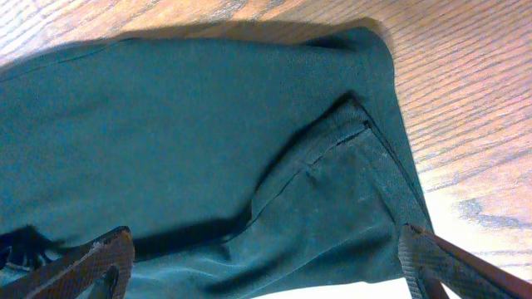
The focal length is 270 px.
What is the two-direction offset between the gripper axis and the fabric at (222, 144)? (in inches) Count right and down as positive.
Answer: [-1.4, 0.9]
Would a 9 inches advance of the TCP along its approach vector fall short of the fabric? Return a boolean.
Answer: False
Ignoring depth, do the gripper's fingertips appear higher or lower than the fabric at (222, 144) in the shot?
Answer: Lower
